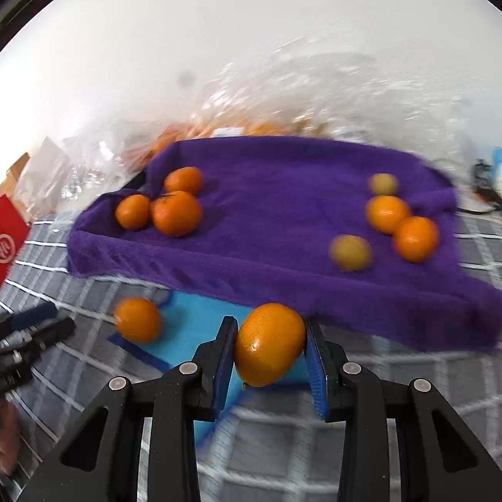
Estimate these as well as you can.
Sliding the oval orange fruit at x=269, y=350 over to the purple towel at x=285, y=216 would move it in the image in this vertical direction: up.
toward the purple towel at x=285, y=216, the camera-relative depth direction for the oval orange fruit at x=269, y=350: farther
